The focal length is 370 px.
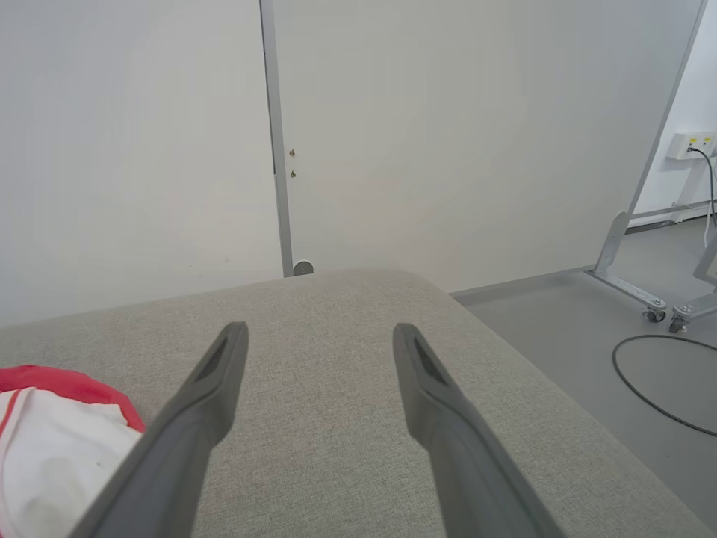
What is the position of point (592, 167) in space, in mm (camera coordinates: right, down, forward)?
(555, -241, 940)

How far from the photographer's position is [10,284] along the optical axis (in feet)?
1.645

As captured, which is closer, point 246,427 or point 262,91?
point 246,427

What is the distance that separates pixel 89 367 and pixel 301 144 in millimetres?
478

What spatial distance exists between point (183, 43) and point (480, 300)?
95.2 cm

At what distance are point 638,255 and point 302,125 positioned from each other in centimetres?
136.8

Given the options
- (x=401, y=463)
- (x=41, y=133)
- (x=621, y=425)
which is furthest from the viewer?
(x=621, y=425)

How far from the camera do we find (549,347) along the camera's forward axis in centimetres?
96.2

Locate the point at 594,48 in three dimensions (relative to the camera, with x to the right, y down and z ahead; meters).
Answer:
(0.476, -0.445, 0.786)

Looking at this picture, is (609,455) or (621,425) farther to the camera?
(621,425)

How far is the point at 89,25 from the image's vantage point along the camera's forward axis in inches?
16.34

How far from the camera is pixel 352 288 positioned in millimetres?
473

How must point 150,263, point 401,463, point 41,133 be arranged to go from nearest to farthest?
point 401,463
point 41,133
point 150,263

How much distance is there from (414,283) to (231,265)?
0.330m

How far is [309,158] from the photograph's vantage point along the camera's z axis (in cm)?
66.3

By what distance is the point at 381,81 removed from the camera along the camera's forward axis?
64.9 cm

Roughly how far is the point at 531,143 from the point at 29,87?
89.2cm

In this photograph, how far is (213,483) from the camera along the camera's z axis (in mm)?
232

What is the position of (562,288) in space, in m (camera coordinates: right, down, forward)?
(0.616, 0.058, 1.203)

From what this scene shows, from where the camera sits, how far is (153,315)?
397 millimetres

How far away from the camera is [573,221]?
1006 mm

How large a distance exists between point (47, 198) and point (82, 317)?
0.714 ft

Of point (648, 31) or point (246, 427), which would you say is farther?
point (648, 31)
